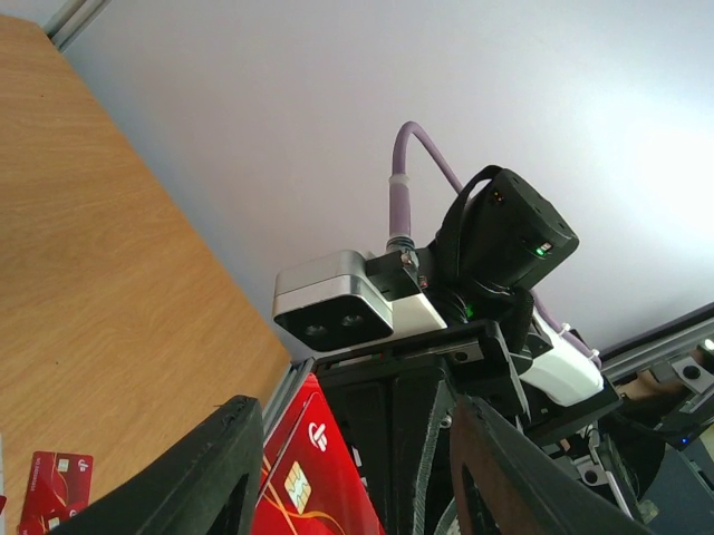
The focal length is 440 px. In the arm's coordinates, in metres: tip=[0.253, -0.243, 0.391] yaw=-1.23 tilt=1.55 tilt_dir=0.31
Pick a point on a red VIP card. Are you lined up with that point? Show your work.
Red VIP card: pixel (314, 493)
Going straight down, the gripper lands at: (267, 465)
Error right in the picture ~ 0.020 m
Error up in the picture ~ 0.007 m (as if seen from straight overhead; perspective puts the point's pixel below the landing spot)
Picture right, in the arm's axes = (cos(yaw), sin(yaw)) = (cos(-1.23), sin(-1.23)) = (0.334, -0.942)
Picture up, in the arm's axes = (-sin(yaw), cos(yaw)) = (0.942, 0.334)
Move = error right * picture right + error up * picture up = 0.020 * (0.334, -0.942) + 0.007 * (0.942, 0.334) = (0.013, -0.017) m
Target = tip + move = (0.253, -0.243) + (0.013, -0.017) = (0.266, -0.260) m
Distance to move = sqrt(0.013**2 + (-0.017)**2) = 0.021 m
Lined up (within 0.02 m)? 0.021 >= 0.02, so no
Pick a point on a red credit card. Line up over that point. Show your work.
Red credit card: pixel (60, 476)
Going straight down, the gripper lands at: (267, 465)
Error right in the picture ~ 0.059 m (as if seen from straight overhead; perspective puts the point's pixel left of the landing spot)
Error up in the picture ~ 0.184 m (as if seen from straight overhead; perspective puts the point's pixel below the landing spot)
Picture right, in the arm's axes = (cos(yaw), sin(yaw)) = (cos(-1.23), sin(-1.23)) = (0.334, -0.942)
Picture up, in the arm's axes = (-sin(yaw), cos(yaw)) = (0.942, 0.334)
Move = error right * picture right + error up * picture up = 0.059 * (0.334, -0.942) + 0.184 * (0.942, 0.334) = (0.193, 0.006) m
Target = tip + move = (0.253, -0.243) + (0.193, 0.006) = (0.446, -0.237) m
Distance to move = sqrt(0.193**2 + 0.006**2) = 0.193 m
Lined up before the move (within 0.02 m)? 0.193 >= 0.02, so no
